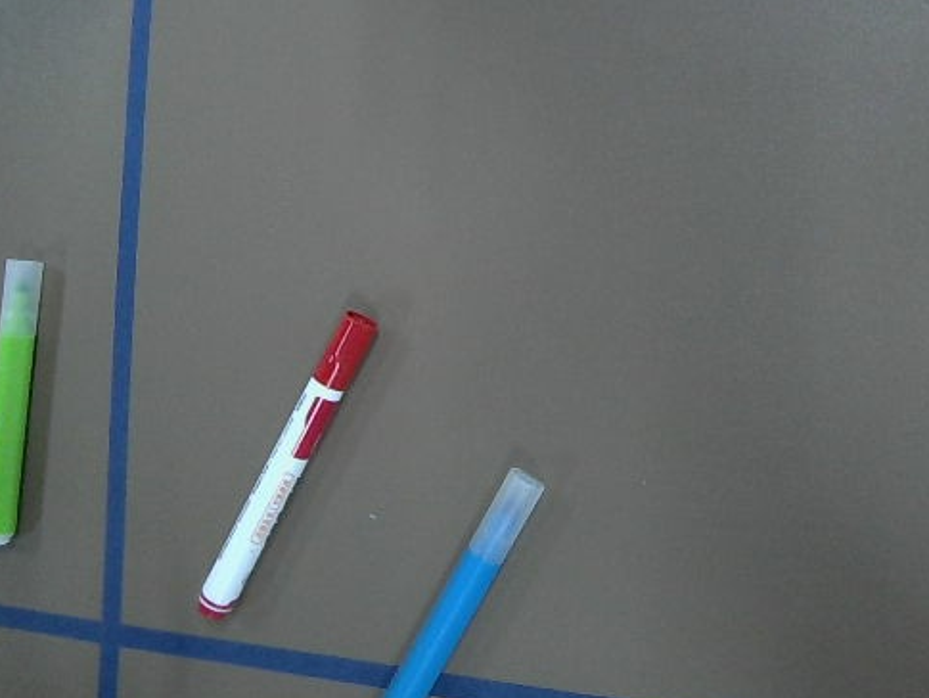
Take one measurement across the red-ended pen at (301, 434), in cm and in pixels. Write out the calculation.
True span: about 14.4 cm
Edge pixels: (207, 616), (363, 317)
Span in pixels = sqrt((363 - 207)^2 + (616 - 317)^2) = 337 px
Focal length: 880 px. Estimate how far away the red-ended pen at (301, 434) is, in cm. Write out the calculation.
Depth = focal length * true span / span in pixels = 880 * 14.4 / 337 = 37.6 cm
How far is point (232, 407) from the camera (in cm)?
39.2
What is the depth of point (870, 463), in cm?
32.4
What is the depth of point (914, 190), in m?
0.326
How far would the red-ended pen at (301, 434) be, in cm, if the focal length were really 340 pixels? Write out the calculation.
Depth = focal length * true span / span in pixels = 340 * 14.4 / 337 = 14.5 cm
